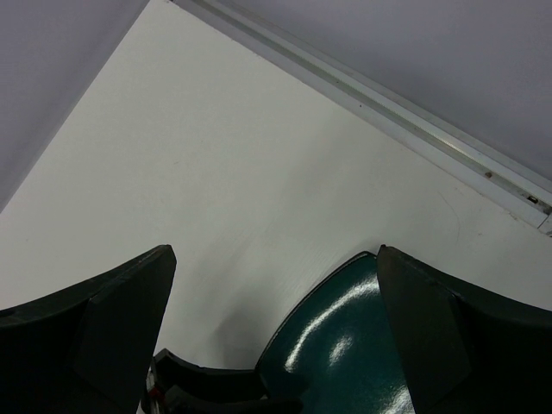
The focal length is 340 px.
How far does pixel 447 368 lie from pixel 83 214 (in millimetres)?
522

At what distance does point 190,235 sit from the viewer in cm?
41.8

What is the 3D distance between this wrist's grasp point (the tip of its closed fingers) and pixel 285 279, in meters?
0.222

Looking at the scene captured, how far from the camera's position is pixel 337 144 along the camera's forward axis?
370 millimetres

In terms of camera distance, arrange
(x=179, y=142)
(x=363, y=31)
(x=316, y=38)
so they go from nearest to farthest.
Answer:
(x=363, y=31)
(x=316, y=38)
(x=179, y=142)

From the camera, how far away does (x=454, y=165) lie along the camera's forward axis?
333 mm

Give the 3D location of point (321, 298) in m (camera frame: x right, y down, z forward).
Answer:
(0.046, 0.089, 0.325)

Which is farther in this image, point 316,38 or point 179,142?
point 179,142

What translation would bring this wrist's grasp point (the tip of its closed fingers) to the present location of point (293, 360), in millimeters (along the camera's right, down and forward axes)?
(20, 128, 175)

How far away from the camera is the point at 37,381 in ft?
0.222

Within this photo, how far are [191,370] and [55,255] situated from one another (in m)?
0.323

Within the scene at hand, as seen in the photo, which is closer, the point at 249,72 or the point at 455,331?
the point at 455,331

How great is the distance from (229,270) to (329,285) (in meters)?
0.122

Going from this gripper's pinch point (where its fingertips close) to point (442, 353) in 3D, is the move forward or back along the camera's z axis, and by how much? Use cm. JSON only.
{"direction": "back", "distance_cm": 6.2}

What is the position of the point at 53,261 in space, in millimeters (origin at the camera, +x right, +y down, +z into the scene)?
(-326, 83, 499)

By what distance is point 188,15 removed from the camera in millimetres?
493

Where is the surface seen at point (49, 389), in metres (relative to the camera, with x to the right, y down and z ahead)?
(-0.047, 0.039, 0.071)

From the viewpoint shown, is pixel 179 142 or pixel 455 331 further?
pixel 179 142

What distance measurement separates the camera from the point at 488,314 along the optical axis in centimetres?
6.9

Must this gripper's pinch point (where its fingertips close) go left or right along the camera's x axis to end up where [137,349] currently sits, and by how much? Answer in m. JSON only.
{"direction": "left", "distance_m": 0.045}

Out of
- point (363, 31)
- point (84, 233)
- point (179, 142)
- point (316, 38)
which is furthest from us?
point (84, 233)

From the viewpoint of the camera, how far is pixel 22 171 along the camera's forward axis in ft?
1.926

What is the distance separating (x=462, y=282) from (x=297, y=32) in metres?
0.424

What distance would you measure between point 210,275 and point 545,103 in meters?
0.350

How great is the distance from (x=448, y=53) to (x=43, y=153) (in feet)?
1.962

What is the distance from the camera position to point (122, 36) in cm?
55.6

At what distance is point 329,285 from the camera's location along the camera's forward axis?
0.325 meters
